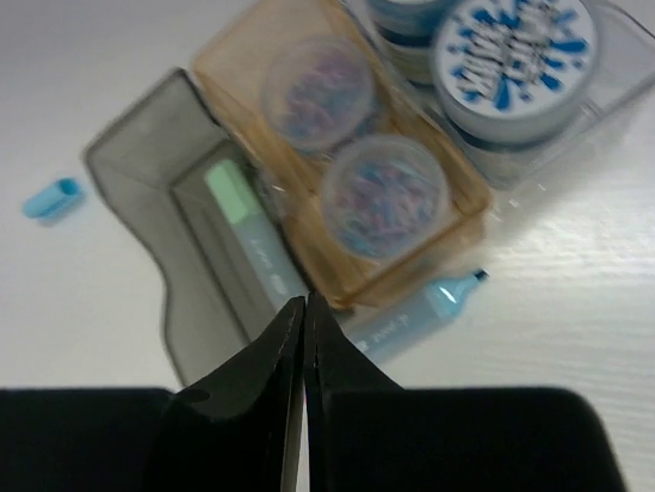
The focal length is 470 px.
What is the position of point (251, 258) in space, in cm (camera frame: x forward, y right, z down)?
(27.4, -4.4, 0.7)

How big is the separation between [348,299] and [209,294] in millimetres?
128

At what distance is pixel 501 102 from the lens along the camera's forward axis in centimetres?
18.5

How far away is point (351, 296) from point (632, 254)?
138mm

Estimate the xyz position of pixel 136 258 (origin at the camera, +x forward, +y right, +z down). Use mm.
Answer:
(323, -132, 9)

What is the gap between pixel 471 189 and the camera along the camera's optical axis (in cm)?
19.2

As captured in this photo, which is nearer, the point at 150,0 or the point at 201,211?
the point at 201,211

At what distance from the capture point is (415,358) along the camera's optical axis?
0.811 ft

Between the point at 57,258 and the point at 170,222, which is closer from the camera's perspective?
the point at 170,222

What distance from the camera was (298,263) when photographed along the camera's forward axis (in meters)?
0.27

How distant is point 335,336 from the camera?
0.11m

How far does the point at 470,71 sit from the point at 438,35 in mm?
23

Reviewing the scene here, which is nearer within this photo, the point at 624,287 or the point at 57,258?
the point at 624,287

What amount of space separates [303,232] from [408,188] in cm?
5.2

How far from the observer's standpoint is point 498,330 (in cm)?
23.6

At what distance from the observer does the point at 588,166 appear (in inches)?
9.31

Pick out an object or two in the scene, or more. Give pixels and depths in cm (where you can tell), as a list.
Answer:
- light blue pen (424, 313): 24.0 cm
- pale green stick (230, 186): 28.4 cm
- tan box (446, 239): 19.4 cm
- clear box (643, 72)
- dark grey translucent box (136, 190): 29.0 cm

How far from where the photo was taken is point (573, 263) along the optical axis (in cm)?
23.1
